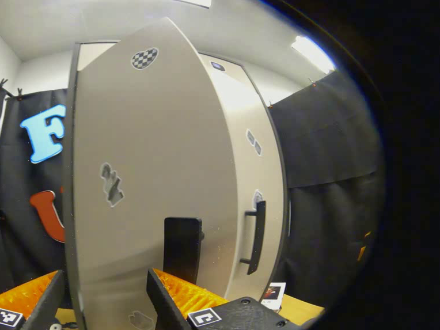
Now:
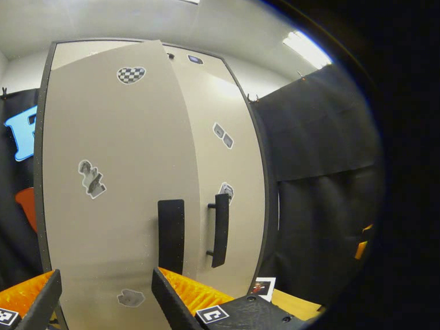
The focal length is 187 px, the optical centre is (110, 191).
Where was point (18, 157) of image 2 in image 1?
[34, 159]
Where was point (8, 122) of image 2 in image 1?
[24, 124]
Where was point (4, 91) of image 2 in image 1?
[20, 92]
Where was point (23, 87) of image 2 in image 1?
[39, 89]
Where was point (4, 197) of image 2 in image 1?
[18, 199]
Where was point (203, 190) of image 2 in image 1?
[241, 197]
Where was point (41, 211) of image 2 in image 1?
[70, 215]
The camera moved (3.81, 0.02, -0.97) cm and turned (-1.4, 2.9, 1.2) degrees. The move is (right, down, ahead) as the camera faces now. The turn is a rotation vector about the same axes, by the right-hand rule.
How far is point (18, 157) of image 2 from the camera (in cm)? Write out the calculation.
Match in image 1: (34, 159)
Lens distortion: too large to triangulate
Depth by eye ≈ 82.6 cm
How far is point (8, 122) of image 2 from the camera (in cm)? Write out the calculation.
Match in image 1: (24, 124)
Lens distortion: too large to triangulate
Depth by eye ≈ 79.8 cm
